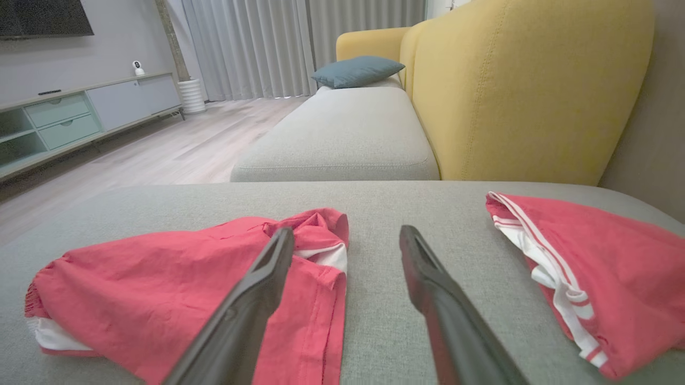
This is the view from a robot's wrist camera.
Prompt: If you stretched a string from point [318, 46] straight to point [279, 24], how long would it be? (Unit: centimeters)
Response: 54.2 centimeters

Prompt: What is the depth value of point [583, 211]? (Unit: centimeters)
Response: 28.4 centimeters or so.

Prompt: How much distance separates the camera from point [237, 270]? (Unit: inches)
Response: 9.5 inches from the camera.

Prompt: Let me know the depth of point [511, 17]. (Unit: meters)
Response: I'd estimate 0.425 meters.

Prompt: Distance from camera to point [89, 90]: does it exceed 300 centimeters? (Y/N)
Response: N

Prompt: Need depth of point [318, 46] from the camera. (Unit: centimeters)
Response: 334.8 centimeters from the camera.

